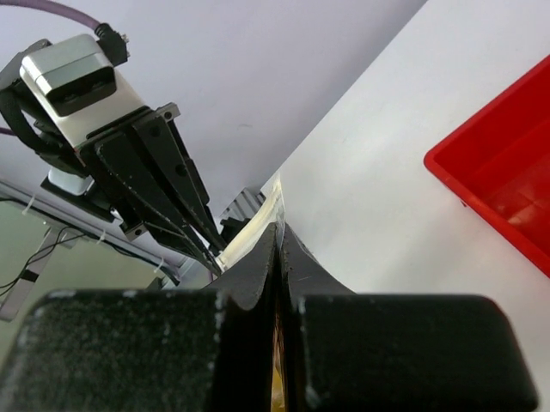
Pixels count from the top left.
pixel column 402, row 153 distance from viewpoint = 0.591m.
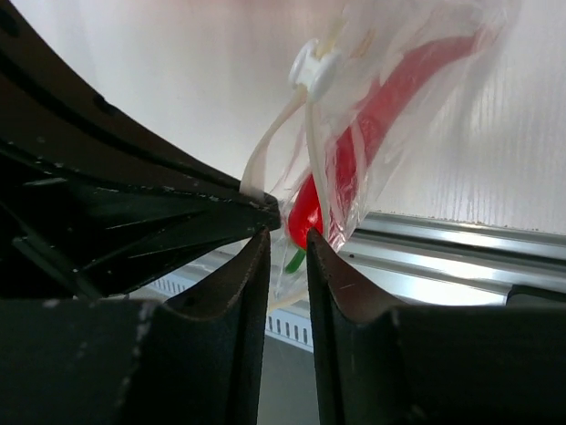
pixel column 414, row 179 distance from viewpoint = 0.266m.
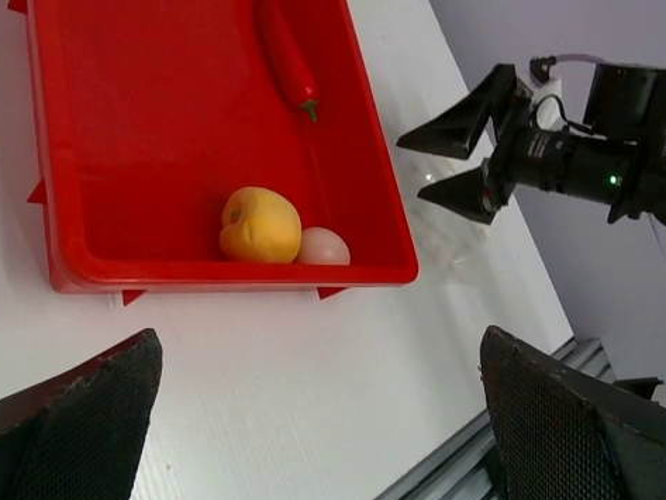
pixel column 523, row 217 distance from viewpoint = 0.911m.
